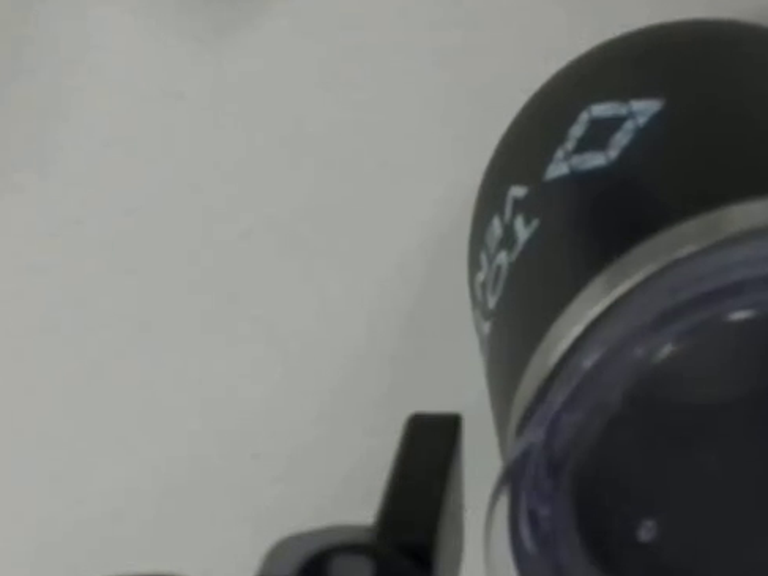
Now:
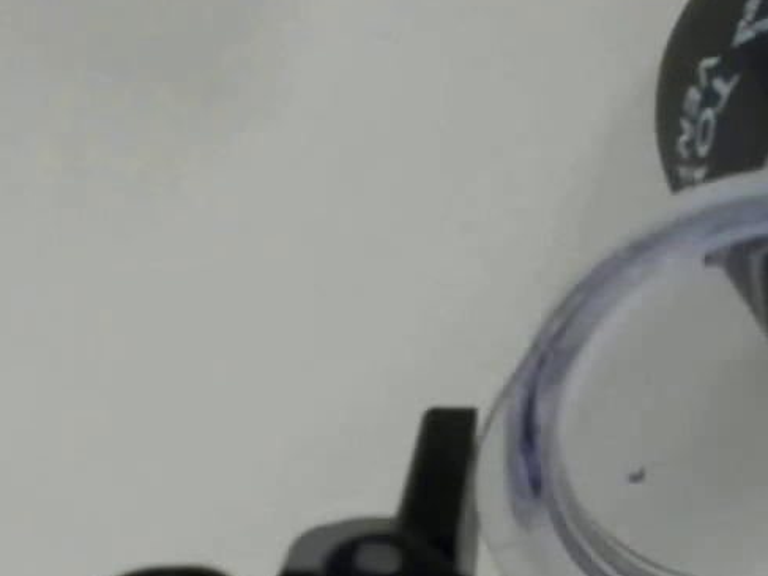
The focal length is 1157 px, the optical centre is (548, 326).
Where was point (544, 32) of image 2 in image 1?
[371, 113]
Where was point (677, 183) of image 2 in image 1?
[476, 327]
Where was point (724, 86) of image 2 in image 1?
[524, 228]
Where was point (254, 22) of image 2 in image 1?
[18, 61]
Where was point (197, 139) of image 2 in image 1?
out of view
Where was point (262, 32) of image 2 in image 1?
[27, 73]
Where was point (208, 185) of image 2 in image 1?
out of view
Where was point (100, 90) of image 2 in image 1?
out of view
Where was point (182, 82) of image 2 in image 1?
out of view
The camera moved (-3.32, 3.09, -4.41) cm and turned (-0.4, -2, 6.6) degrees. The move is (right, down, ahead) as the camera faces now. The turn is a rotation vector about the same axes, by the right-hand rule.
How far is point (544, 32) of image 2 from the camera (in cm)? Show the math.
In image 1: (371, 113)
Lens distortion: small
Without the rotation = (371, 113) rotated by (0.4, 2, -6.6) degrees = (388, 125)
Shift in x = 388 - 544 = -156 px
Pixels from centre = 388 - 548 = -160 px
Depth = (focal length * move right - pixels from centre * move ahead) / shift = (1157 * (-3.32) - (-160) * (-4.41)) / (-156) = (-3841.24 - 705.6) / (-156) = -4546.84 / (-156) = 29.1 cm
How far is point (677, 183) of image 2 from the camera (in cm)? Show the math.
In image 1: (476, 327)
Lens distortion: small
Without the rotation = (476, 327) rotated by (0.4, 2, -6.6) degrees = (517, 325)
Shift in x = 517 - 677 = -160 px
Pixels from centre = 517 - 548 = -31 px
Depth = (focal length * move right - pixels from centre * move ahead) / shift = (1157 * (-3.32) - (-31) * (-4.41)) / (-160) = (-3841.24 - 136.71) / (-160) = -3977.95 / (-160) = 24.9 cm
